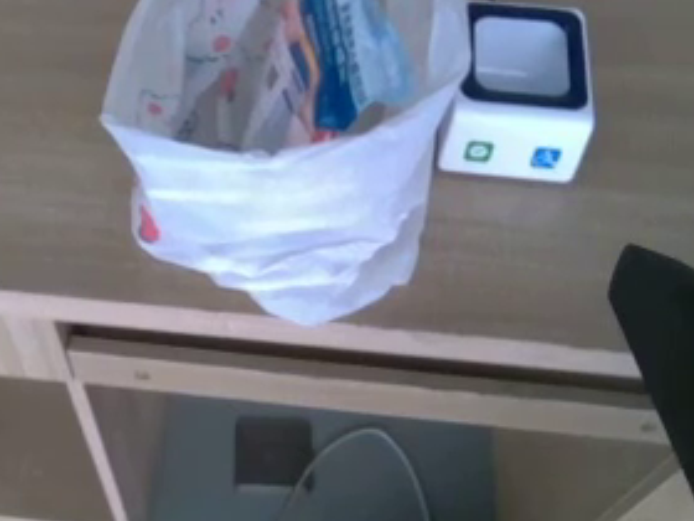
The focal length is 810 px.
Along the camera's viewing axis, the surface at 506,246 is 55.7 cm out.
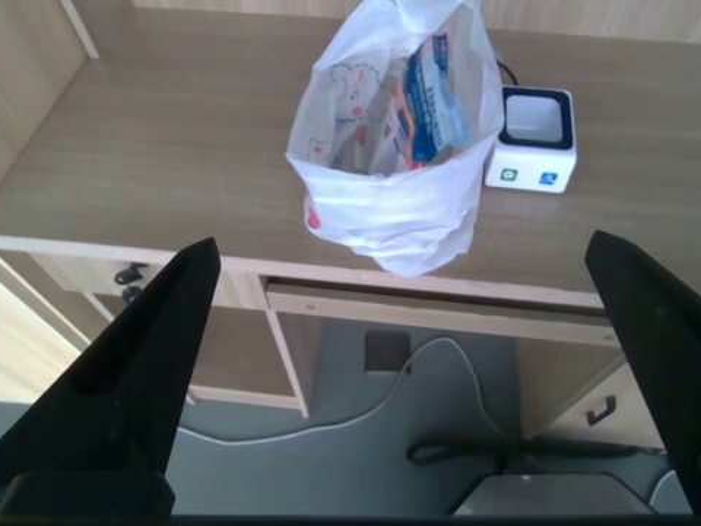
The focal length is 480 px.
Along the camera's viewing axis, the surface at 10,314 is 67.7 cm out.
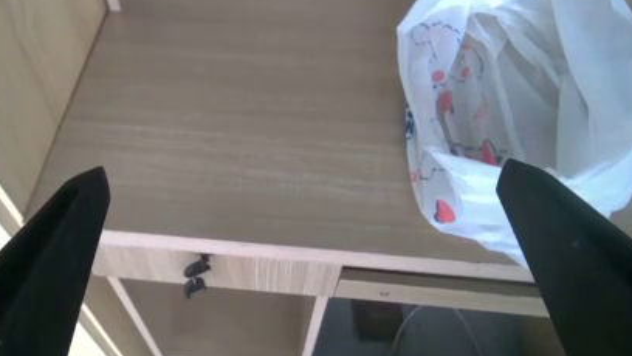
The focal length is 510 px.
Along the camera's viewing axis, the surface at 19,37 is 42.8 cm out.
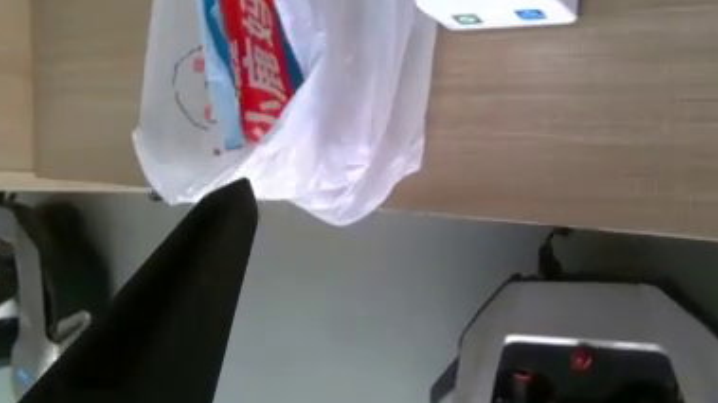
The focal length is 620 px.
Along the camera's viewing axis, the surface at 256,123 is 40.8 cm out.
